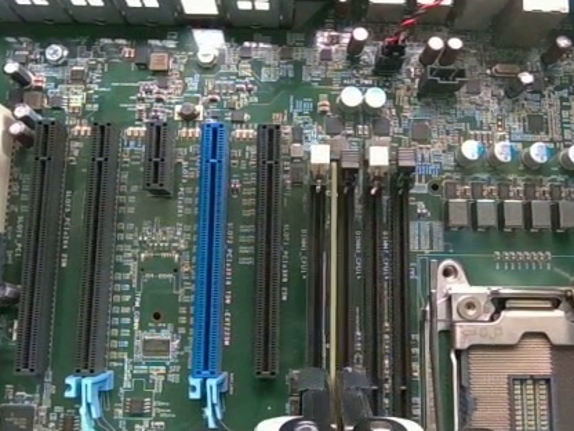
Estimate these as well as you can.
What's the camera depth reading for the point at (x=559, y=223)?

7.7 in.

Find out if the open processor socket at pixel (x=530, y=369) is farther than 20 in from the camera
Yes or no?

No.

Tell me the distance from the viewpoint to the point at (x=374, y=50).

8.4 in.

